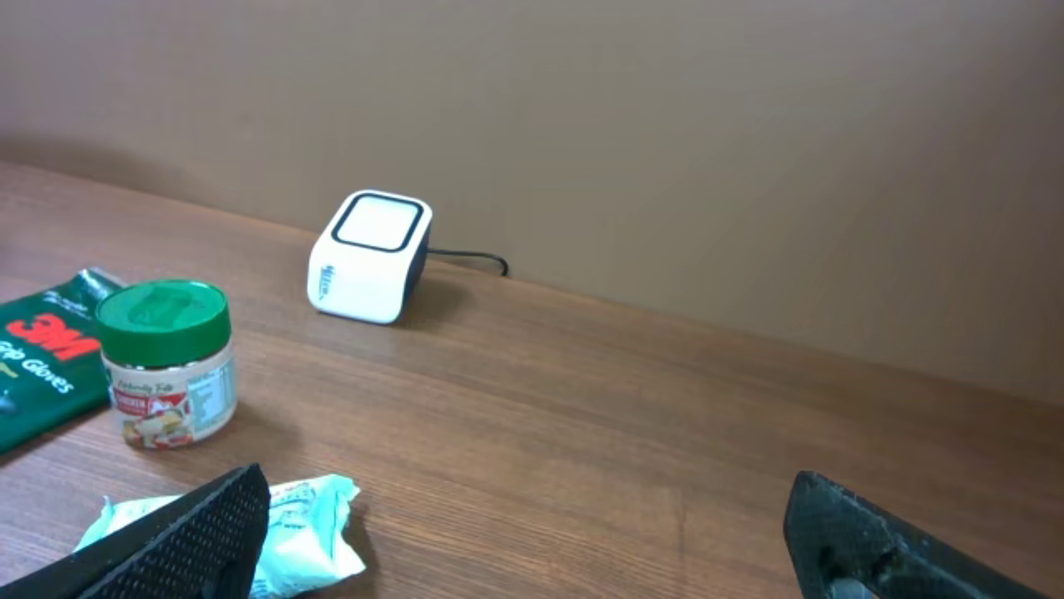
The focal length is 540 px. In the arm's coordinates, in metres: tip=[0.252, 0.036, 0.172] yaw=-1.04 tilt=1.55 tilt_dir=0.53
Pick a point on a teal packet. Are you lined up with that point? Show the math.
Teal packet: pixel (54, 383)
Spot straight below the gripper: below the image
Offset right in the image ≈ -0.271 m
Offset up in the image ≈ 0.206 m
Image right, in the arm's axes = (cos(yaw), sin(yaw)) = (cos(-1.04), sin(-1.04)) = (0.506, -0.862)
Image up, in the arm's axes = (-sin(yaw), cos(yaw)) = (0.862, 0.506)
Move = offset right · image right + offset up · image up = -0.271 · (0.506, -0.862) + 0.206 · (0.862, 0.506) = (0.040, 0.338) m
New position = tip + move = (0.252, 0.036) + (0.040, 0.338) = (0.292, 0.374) m
Length of the move = √(0.040² + 0.338²) = 0.340 m
Lined up (within 0.02 m)? 0.340 ≥ 0.02, so no
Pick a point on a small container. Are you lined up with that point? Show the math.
Small container: pixel (163, 330)
Spot straight below the gripper: below the image
Offset right in the image ≈ -0.184 m
Offset up in the image ≈ 0.184 m
Image right, in the arm's axes = (cos(yaw), sin(yaw)) = (cos(-1.04), sin(-1.04)) = (0.506, -0.862)
Image up, in the arm's axes = (-sin(yaw), cos(yaw)) = (0.862, 0.506)
Move = offset right · image right + offset up · image up = -0.184 · (0.506, -0.862) + 0.184 · (0.862, 0.506) = (0.066, 0.252) m
New position = tip + move = (0.252, 0.036) + (0.066, 0.252) = (0.318, 0.288) m
Length of the move = √(0.066² + 0.252²) = 0.260 m
Lined up (within 0.02 m)? 0.260 ≥ 0.02, so no
